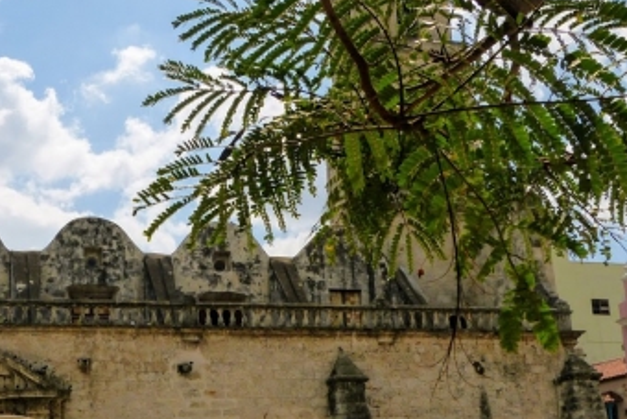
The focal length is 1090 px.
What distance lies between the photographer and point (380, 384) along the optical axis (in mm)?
22209

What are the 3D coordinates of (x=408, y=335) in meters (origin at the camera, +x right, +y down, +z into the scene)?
(1.95, 2.59, 22.67)

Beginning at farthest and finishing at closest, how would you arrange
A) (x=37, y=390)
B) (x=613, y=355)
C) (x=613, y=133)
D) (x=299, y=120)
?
(x=613, y=355), (x=37, y=390), (x=299, y=120), (x=613, y=133)

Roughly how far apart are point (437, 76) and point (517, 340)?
935mm

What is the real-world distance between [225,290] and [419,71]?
68.4 feet

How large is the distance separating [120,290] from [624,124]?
2093 cm

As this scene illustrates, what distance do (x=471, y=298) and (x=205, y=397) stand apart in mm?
7498

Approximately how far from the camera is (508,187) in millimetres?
4161

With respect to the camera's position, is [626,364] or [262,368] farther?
[626,364]

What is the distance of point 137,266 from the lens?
2394 centimetres

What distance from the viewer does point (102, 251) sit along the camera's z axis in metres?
23.9

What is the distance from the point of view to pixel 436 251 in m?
4.90

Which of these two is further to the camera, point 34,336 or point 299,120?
point 34,336

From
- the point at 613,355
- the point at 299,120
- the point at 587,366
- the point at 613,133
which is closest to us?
the point at 613,133

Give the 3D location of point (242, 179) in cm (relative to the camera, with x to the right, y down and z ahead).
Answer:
(-28, -12, 427)

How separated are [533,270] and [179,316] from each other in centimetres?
1766

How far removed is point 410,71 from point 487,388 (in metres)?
20.0

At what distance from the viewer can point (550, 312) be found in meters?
3.71

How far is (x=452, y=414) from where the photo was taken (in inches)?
886

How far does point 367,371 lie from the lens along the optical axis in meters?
22.2

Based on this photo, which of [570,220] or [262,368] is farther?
[262,368]

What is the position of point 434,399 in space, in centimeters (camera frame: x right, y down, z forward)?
(245, 386, 2232)

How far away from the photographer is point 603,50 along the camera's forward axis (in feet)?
11.2
